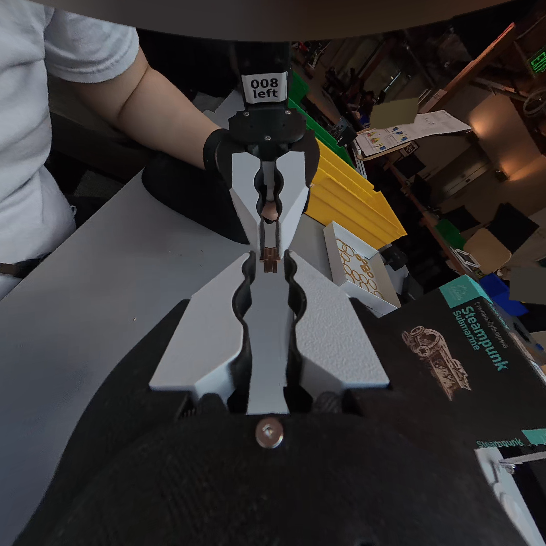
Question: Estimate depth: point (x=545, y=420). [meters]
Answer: 0.222 meters

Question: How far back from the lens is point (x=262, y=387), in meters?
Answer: 0.242 meters

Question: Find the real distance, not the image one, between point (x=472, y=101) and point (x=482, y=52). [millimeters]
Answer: 1476 millimeters

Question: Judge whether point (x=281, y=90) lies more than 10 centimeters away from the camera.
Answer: yep

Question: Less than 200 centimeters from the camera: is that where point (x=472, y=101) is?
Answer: nope

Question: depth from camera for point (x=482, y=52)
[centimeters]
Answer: 370.9 centimeters

